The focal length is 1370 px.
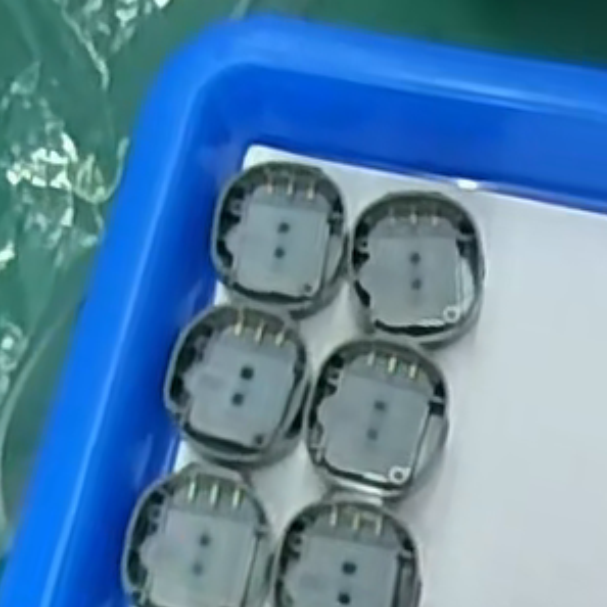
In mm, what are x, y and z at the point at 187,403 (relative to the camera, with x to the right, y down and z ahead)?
(-21, 18, 251)

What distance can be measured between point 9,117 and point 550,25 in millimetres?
136

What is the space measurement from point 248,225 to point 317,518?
58 millimetres

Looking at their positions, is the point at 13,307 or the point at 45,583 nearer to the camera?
the point at 45,583

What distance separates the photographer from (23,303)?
10.75 inches

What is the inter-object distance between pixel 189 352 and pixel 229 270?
1.8cm

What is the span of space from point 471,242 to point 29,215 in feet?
0.297

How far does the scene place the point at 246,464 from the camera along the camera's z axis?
24.7cm

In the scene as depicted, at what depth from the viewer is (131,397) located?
26.1 centimetres

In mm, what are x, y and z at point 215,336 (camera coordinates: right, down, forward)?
(-16, 6, 255)

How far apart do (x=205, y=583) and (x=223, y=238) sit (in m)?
0.065

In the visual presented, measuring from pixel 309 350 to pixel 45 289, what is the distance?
2.24 inches

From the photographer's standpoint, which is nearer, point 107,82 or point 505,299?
point 505,299

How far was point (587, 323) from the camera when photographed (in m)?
0.258

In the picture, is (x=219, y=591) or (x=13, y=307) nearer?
(x=219, y=591)

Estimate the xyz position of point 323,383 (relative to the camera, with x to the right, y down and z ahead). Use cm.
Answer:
(0.4, 1.4, 25.0)

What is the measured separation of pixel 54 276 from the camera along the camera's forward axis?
0.274 m

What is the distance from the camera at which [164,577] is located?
24.1 cm

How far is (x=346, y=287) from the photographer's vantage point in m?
0.257

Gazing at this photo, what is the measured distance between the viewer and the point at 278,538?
241 millimetres

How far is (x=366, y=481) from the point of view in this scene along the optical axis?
0.245m
